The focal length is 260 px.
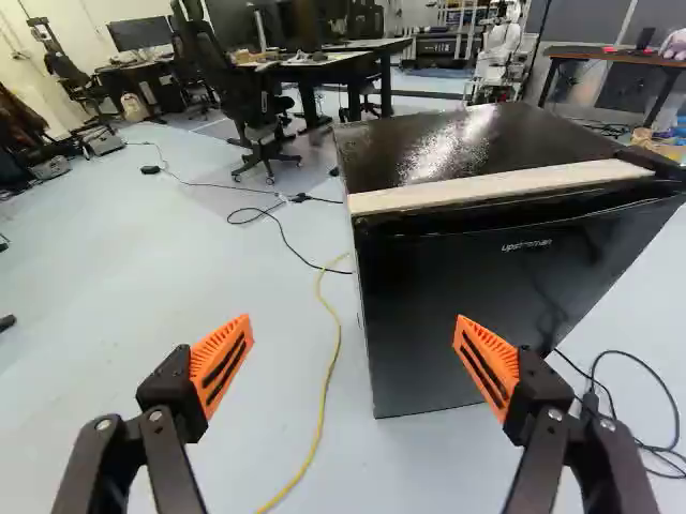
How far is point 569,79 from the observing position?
244.2cm

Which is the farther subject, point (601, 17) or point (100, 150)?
point (100, 150)

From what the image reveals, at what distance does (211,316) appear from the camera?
47.93 inches

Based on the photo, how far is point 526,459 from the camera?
88mm

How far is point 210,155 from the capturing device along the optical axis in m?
2.789

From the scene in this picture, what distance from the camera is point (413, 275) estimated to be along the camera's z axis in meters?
0.375

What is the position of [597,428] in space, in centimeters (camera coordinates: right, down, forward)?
(9.6, 6.3, 9.7)

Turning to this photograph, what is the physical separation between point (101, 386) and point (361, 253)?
1353mm

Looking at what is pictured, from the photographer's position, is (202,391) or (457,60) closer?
(202,391)

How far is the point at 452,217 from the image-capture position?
326 mm

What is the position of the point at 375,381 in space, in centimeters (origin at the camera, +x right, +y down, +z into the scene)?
(5.5, 28.5, 63.9)

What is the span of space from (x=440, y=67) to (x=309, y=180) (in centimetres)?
440.8

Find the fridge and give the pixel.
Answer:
(472, 312)

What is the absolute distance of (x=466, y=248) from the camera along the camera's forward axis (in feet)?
1.139

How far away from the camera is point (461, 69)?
4.513 meters

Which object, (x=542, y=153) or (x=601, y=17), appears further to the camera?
(x=601, y=17)

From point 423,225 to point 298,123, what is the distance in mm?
3550

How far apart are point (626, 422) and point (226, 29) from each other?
9.705 feet
